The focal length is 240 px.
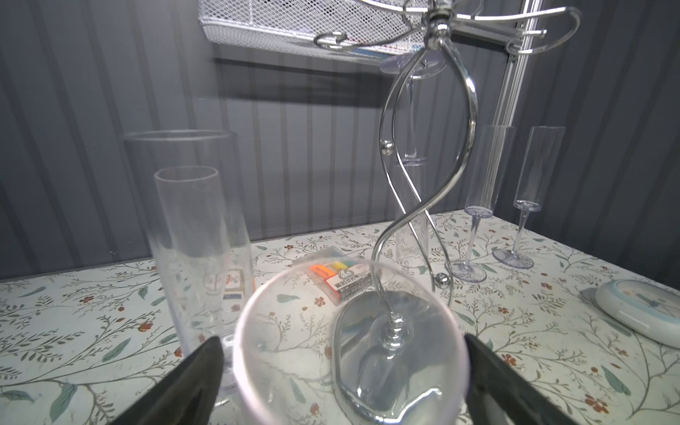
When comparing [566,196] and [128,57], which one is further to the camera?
[566,196]

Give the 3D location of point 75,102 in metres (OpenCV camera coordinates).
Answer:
(-0.424, -0.166, 0.380)

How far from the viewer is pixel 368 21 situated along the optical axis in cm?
42.6

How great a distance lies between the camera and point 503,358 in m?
0.289

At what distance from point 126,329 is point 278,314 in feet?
1.124

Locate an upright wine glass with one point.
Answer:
[349, 370]

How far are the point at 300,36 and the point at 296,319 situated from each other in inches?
14.72

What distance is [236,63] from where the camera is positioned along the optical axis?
17.36 inches

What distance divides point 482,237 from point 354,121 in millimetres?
407

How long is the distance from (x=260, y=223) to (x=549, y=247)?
67.2cm

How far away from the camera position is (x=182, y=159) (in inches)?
3.68

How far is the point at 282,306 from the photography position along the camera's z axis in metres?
0.102

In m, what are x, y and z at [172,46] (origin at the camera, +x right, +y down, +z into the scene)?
(-0.283, -0.263, 0.400)

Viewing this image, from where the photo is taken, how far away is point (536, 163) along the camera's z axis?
418 millimetres

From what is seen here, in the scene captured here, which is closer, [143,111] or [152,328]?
[152,328]

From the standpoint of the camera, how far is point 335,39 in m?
0.366

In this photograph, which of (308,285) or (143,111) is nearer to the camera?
(308,285)

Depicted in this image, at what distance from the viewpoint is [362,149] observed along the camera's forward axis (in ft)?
1.963
